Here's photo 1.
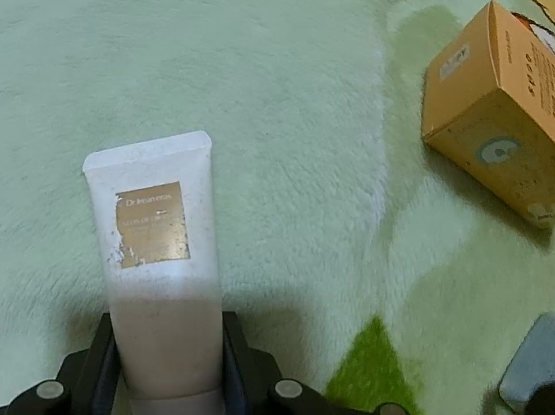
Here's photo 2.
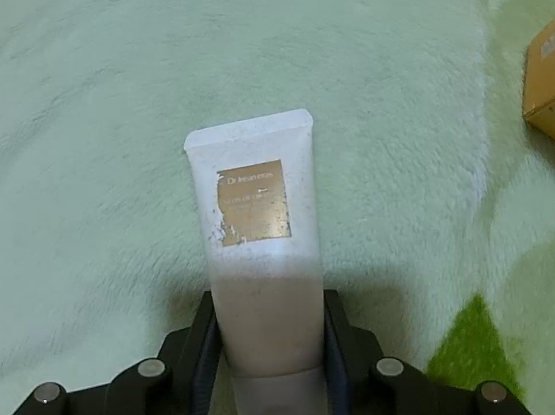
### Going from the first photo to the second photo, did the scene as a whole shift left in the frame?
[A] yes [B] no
[B]

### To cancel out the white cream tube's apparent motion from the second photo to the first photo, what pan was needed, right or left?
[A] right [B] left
[B]

